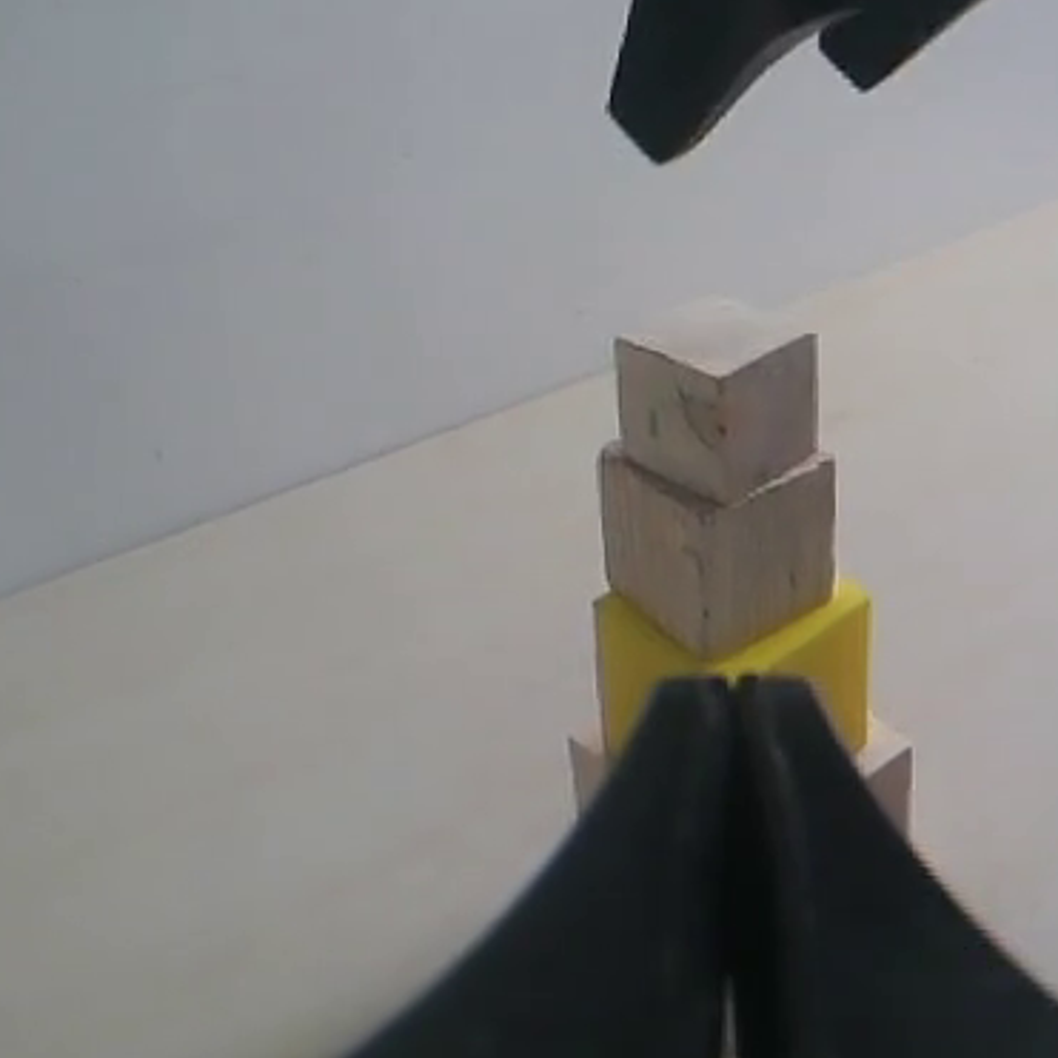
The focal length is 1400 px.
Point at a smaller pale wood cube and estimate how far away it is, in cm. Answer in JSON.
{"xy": [714, 386], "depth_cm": 35.6}
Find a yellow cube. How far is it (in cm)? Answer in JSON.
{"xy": [822, 648], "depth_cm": 40.6}
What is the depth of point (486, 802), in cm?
54.2
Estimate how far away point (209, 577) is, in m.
0.68
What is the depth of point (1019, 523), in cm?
70.2
